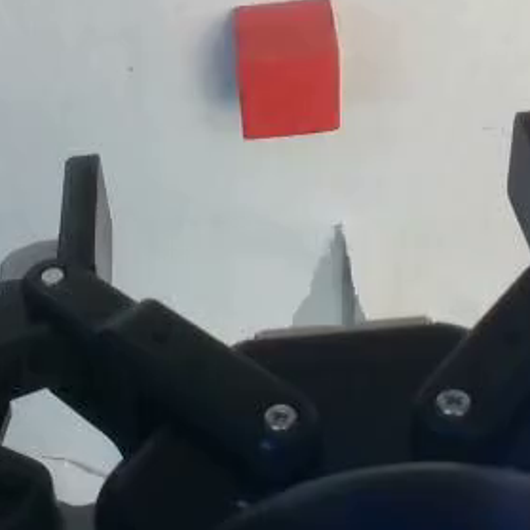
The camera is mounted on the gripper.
the red cube_width ... 4.9 cm
the red cube range from camera ... 55.9 cm
